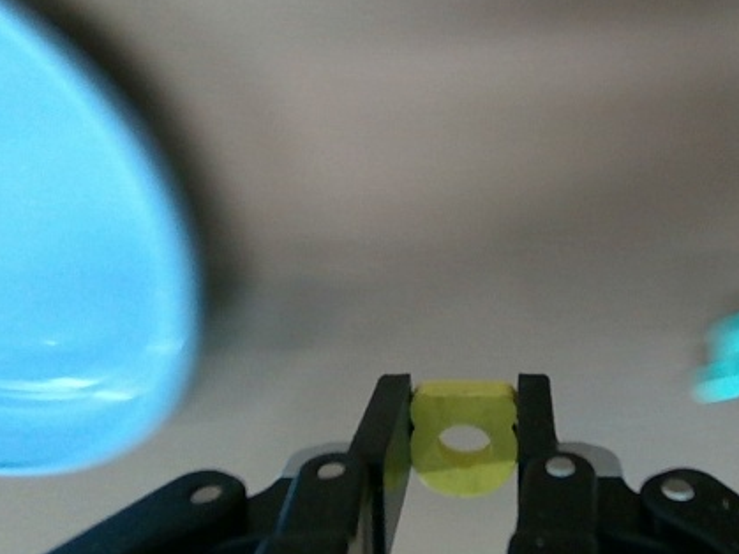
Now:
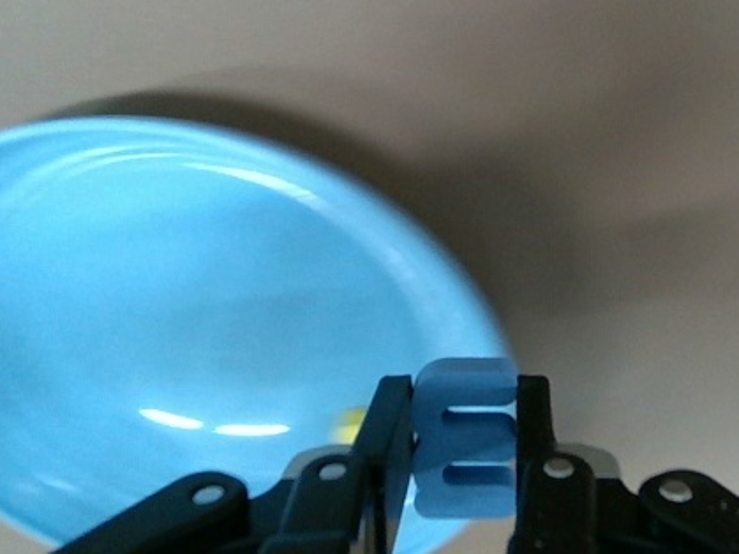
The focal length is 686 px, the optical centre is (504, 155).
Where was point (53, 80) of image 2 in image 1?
out of view
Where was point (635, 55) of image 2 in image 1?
out of view
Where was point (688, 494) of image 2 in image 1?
on the gripper
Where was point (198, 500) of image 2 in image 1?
on the gripper
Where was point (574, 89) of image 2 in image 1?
out of view
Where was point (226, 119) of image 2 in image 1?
out of view
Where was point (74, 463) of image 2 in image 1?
out of view
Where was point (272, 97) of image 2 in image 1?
out of view
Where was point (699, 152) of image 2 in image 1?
[375, 37]
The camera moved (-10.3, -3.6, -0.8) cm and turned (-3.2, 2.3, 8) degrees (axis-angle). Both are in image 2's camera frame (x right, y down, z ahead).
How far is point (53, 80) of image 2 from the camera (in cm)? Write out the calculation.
In image 1: out of view, so can't triangulate
Depth by eye ≈ 18.7 cm
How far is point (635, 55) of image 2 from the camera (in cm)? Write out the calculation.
In image 1: out of view, so can't triangulate
Depth by eye ≈ 18.0 cm
